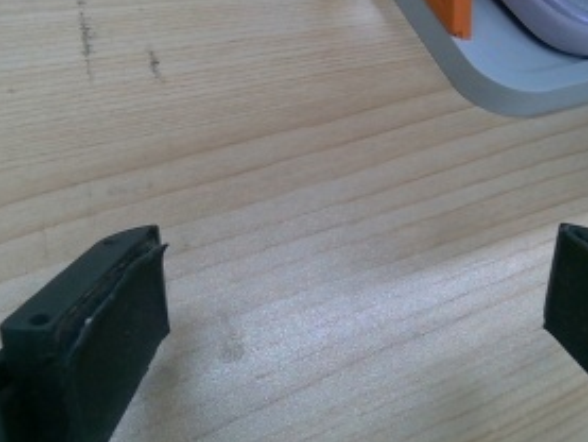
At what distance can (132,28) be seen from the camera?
16.4 cm

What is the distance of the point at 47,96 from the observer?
0.146 m

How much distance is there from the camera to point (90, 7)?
0.167 metres

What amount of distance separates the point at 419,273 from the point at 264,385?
5.2cm

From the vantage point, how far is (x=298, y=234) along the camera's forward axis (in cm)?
13.0

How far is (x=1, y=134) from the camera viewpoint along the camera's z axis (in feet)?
0.450

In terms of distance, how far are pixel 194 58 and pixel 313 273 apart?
8.8 centimetres

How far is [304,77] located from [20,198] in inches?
3.78

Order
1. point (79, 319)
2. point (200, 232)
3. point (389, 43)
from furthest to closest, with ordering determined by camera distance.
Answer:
1. point (389, 43)
2. point (200, 232)
3. point (79, 319)

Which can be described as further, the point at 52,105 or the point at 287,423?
the point at 52,105

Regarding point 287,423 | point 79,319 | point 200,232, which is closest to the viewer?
point 79,319

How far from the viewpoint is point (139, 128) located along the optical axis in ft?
0.469

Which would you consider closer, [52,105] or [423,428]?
[423,428]

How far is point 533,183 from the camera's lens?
14.7 cm

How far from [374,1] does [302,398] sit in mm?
154

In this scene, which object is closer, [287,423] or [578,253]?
[578,253]

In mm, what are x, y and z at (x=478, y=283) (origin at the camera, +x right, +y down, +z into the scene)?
(52, 18, 128)

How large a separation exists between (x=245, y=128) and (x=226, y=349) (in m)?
0.069

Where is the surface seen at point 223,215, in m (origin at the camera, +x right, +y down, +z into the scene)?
(-0.020, -0.002, 0.131)

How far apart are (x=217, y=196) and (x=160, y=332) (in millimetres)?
50

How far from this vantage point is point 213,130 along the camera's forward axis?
14.5cm

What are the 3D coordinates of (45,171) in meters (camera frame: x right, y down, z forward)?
(-0.071, -0.014, 0.133)

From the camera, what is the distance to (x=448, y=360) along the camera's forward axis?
0.384 ft
